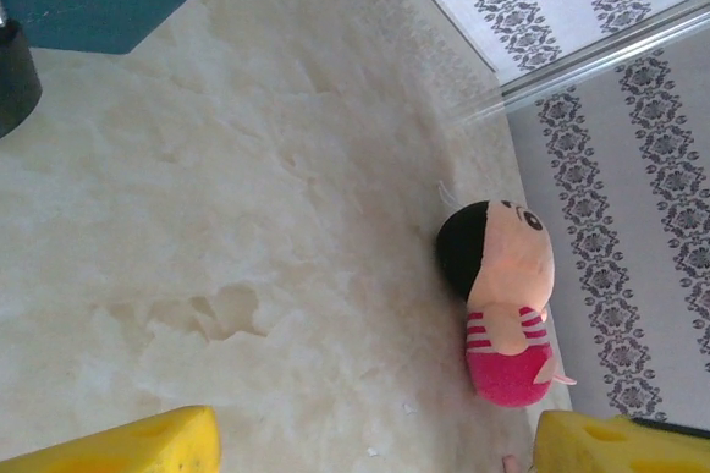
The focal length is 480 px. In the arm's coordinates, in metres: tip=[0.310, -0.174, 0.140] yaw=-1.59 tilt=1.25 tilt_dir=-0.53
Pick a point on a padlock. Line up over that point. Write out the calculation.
Padlock: pixel (16, 87)
Where the gripper would land: (58, 467)
Offset right in the picture ≈ -0.060 m
Offset up in the picture ≈ 0.109 m
Picture right, in the arm's axes = (cos(yaw), sin(yaw)) = (cos(-1.59), sin(-1.59)) = (-0.019, -1.000)
Picture up, in the arm's axes = (-sin(yaw), cos(yaw)) = (1.000, -0.019)
Move = offset right · picture right + offset up · picture up = -0.060 · (-0.019, -1.000) + 0.109 · (1.000, -0.019) = (0.110, 0.058) m
Goal = tip + move = (0.310, -0.174) + (0.110, 0.058) = (0.420, -0.116) m
Distance to move = √(0.110² + 0.058²) = 0.124 m
Lined up already (within 0.02 m)? 0.124 ≥ 0.02, so no
